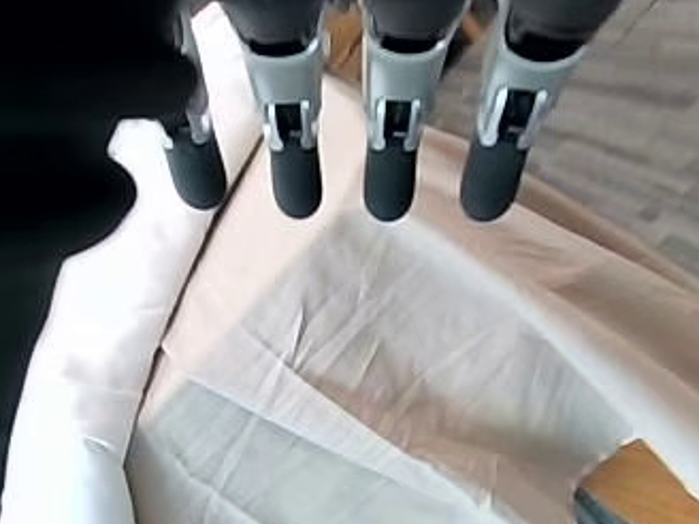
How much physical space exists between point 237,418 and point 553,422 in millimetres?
222

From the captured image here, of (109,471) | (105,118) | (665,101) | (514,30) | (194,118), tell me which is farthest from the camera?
(665,101)

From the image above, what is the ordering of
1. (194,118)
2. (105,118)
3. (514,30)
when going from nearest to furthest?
(105,118) < (514,30) < (194,118)

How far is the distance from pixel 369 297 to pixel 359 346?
3.2cm

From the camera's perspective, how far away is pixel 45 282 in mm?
67

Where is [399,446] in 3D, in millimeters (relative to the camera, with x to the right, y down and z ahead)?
(32, 119, 429)

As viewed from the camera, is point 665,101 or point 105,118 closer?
point 105,118

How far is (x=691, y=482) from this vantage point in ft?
1.48

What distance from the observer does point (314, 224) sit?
422mm

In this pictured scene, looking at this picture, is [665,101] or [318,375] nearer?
[318,375]

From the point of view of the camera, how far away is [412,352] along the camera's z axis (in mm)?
437

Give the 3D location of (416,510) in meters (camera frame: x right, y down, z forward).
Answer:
(0.048, 0.177, 0.470)

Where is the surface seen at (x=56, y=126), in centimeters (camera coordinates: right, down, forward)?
(-2.6, -1.2, 6.0)

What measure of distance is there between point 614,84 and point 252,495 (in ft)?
3.10

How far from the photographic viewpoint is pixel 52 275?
2.65 inches

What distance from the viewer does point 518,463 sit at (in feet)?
1.55

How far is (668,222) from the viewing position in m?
0.90

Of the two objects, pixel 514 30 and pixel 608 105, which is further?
pixel 608 105

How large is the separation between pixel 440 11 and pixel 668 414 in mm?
388

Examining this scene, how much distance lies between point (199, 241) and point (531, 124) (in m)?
0.35

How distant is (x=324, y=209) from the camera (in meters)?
0.43

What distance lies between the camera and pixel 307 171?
6.53 inches

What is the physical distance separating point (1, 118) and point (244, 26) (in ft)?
0.24
